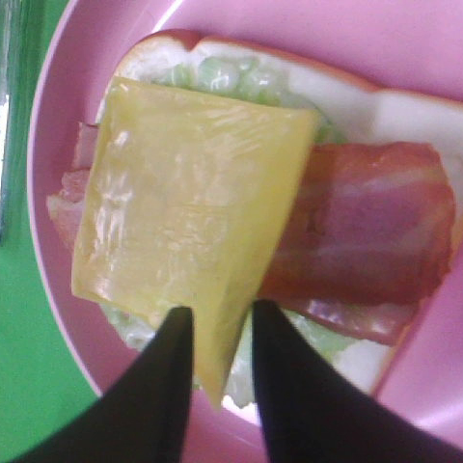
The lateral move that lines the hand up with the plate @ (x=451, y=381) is 7.4 cm to the right.
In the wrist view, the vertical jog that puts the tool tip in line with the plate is 2.9 cm down.
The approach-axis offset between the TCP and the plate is 1.9 cm.
